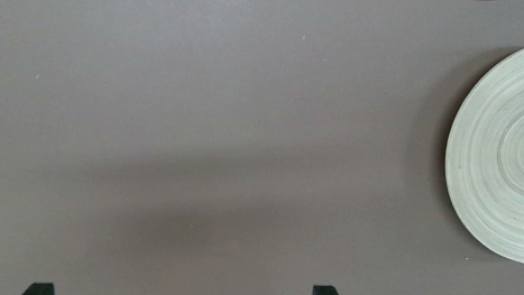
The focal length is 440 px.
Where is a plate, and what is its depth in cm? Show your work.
Pixel: (507, 146)
Edge pixels: (507, 58), (507, 257)
Span in the image = 257 - 58 = 199 px
Real span ≈ 26.8 cm
Distance from the camera = focal length × real span / span in the image = 440 × 26.8 / 199 = 59.3 cm
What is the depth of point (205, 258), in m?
0.597
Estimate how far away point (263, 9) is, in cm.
54.6
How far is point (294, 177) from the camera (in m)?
0.582
